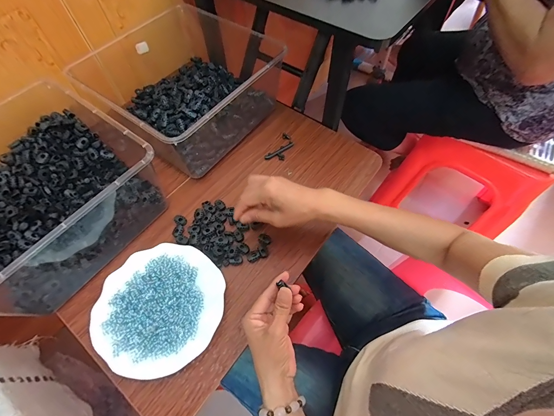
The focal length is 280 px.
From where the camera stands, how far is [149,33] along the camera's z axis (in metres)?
0.59

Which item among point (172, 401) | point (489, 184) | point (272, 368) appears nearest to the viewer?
point (272, 368)

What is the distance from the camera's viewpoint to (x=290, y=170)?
0.55 metres

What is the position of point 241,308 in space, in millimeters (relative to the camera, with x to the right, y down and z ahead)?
(-56, 157, 434)

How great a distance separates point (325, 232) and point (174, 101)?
0.39 metres

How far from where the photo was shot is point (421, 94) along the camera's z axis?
622 mm

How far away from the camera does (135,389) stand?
37.4cm

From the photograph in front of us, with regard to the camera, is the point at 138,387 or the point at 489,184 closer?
the point at 138,387

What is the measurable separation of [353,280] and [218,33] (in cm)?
63.2

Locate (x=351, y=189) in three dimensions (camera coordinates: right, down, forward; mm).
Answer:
(139, -34, 515)

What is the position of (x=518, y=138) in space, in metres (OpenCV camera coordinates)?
(0.483, -0.138, 0.552)

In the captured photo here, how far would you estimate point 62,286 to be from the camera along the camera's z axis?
40.8 cm

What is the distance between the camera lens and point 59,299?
1.355 feet

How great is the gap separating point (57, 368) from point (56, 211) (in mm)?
460

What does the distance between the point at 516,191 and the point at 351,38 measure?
21.49 inches

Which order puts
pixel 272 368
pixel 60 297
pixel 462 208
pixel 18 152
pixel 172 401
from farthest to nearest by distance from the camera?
pixel 462 208
pixel 18 152
pixel 60 297
pixel 172 401
pixel 272 368

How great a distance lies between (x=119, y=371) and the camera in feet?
1.20

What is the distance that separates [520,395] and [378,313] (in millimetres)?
344

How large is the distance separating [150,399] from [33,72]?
567 mm

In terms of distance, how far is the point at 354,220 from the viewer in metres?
0.40

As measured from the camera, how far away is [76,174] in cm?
48.2

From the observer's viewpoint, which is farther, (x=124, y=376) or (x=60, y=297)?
(x=60, y=297)

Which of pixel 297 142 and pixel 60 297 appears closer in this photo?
pixel 60 297
